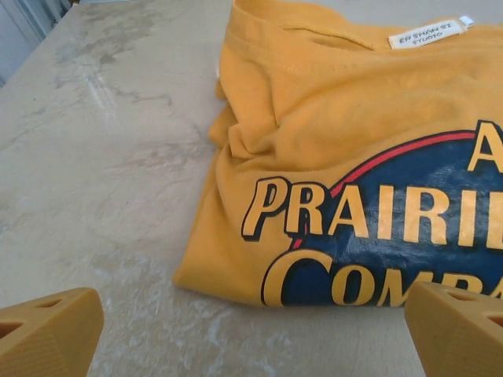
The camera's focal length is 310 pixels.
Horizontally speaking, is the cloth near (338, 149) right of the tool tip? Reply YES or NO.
YES

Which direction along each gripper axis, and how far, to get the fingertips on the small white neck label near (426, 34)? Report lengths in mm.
110 mm to the right, 74 mm up, 144 mm forward

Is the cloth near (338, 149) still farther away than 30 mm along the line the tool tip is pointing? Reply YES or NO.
YES

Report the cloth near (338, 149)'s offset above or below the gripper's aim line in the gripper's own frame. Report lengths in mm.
24 mm up

